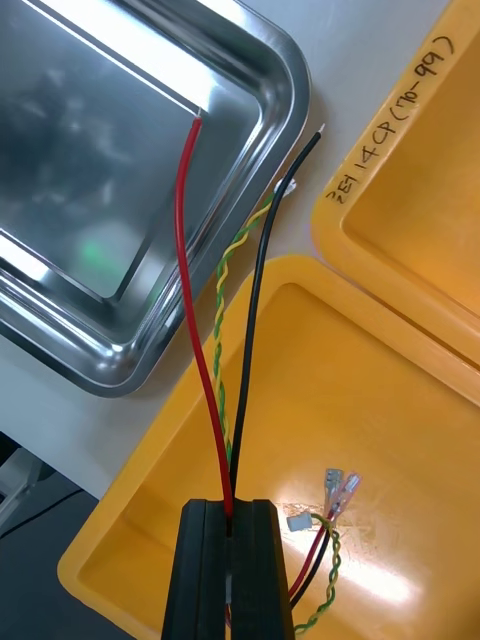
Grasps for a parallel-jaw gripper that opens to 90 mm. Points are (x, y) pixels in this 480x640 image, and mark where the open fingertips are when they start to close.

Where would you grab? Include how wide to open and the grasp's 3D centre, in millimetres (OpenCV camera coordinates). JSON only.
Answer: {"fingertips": [[281, 561], [351, 558]], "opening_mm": 56, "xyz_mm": [67, 192, 312]}

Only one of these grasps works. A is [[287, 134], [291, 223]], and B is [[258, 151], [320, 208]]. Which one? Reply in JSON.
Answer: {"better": "B", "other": "finger_hits_object"}

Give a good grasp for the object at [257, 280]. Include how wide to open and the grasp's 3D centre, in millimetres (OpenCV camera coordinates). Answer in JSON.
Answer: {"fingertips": [[234, 206], [318, 219]], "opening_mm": 47, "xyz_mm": [24, -59, 217]}

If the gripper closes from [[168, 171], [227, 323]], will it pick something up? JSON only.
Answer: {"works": false, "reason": "finger_hits_object"}

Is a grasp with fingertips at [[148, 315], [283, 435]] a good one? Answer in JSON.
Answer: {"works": true}

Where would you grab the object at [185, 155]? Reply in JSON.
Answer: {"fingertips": [[161, 214], [208, 187]]}

